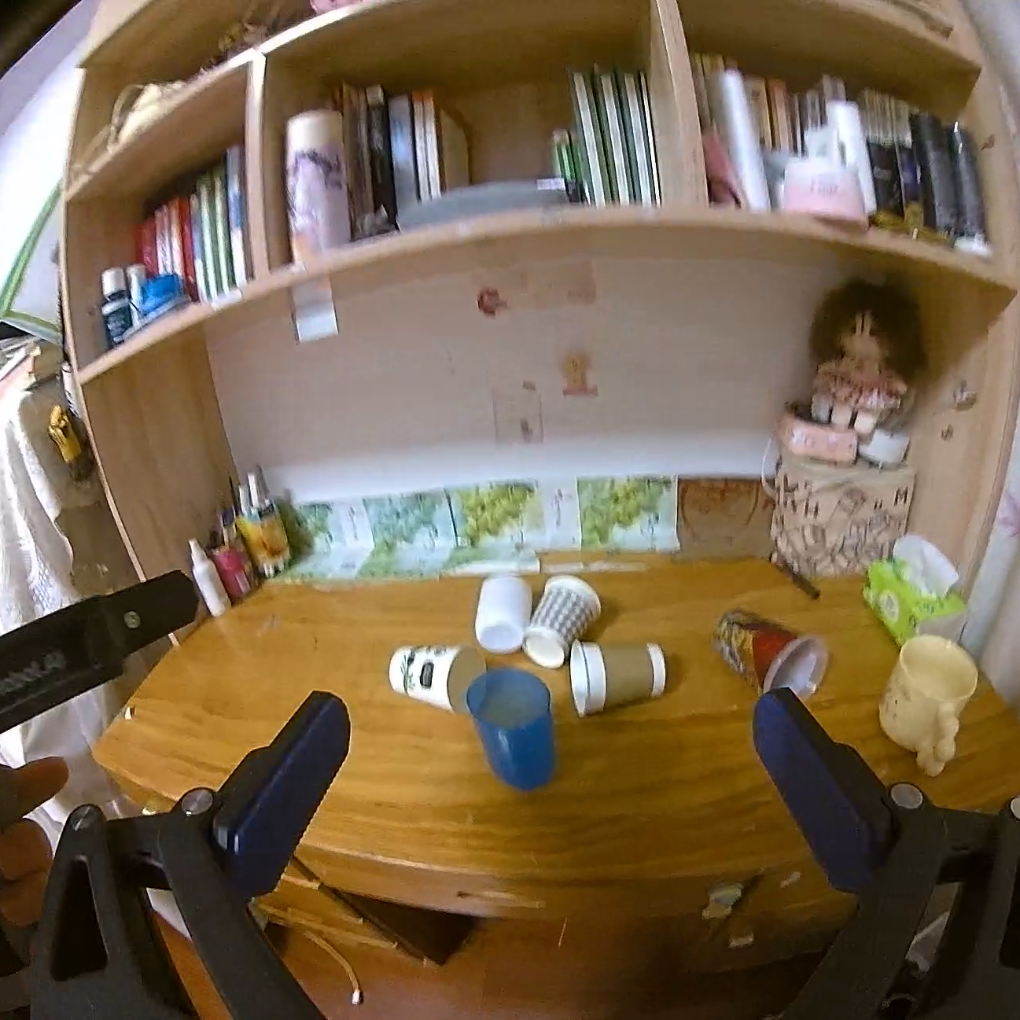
As the camera sees it, getting the green tissue pack seen at <910, 592> to the plain white cup seen at <504, 606> takes a move of 484 millimeters to the left, 15 millimeters down and 90 millimeters forward.
Along the camera's depth axis, the plain white cup relative to the cream mug is farther.
The answer for where the doll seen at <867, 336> is vertically in the image relative to the plain white cup is up.
From the camera's view, relative to the doll, the plain white cup is on the left.
Moving the plain white cup over to the cream mug requires a horizontal shift in the frame to the right.
Sliding the doll over to the cream mug would move it in the image in this vertical direction: down.
